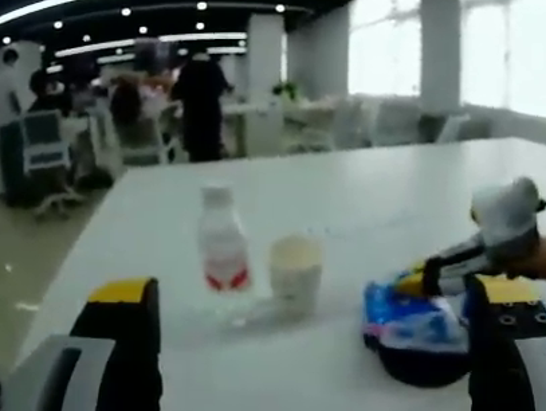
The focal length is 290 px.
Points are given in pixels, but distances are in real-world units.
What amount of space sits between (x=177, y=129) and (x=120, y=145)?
0.843 meters

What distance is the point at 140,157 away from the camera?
7.131 feet

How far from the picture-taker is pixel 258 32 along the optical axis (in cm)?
496.2

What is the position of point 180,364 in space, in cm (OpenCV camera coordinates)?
(-10.6, 17.6, 26.7)

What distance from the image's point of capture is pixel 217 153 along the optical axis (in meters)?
2.663

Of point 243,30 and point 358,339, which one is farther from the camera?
point 243,30

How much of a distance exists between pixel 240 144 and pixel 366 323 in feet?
10.414

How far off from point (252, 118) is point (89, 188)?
2.308 metres

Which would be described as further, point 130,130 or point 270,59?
point 270,59

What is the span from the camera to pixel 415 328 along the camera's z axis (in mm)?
246

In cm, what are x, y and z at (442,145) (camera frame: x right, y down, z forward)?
(84.1, -27.9, 122.1)

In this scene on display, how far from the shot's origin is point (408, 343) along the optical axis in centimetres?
24.1

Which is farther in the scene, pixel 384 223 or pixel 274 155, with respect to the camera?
pixel 274 155

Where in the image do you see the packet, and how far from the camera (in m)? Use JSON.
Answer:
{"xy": [408, 318], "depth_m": 0.262}

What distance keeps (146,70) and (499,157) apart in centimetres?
323.9

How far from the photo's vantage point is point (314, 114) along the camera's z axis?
10.112 feet

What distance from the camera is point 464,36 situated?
201.7 cm

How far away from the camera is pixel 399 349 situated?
24.3 cm

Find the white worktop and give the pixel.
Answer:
[314,408]
